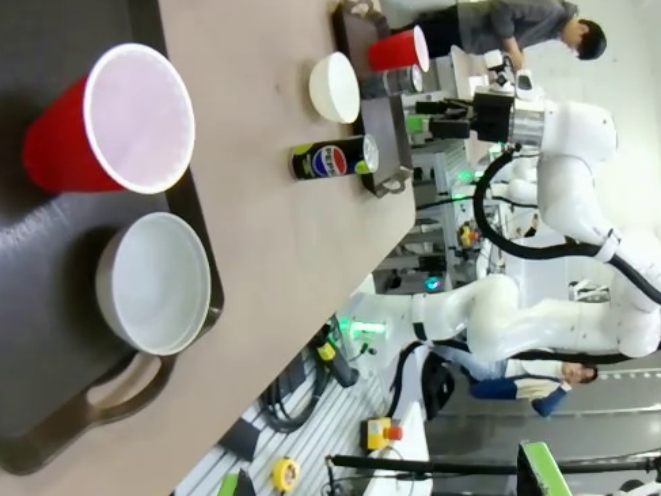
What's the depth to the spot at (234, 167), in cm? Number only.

56.4

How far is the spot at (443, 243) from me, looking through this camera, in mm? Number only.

2819

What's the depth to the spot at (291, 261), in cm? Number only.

67.6

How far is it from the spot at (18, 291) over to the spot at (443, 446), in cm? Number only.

429.3

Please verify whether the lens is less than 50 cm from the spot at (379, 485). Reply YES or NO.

NO

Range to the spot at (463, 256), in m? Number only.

2.704

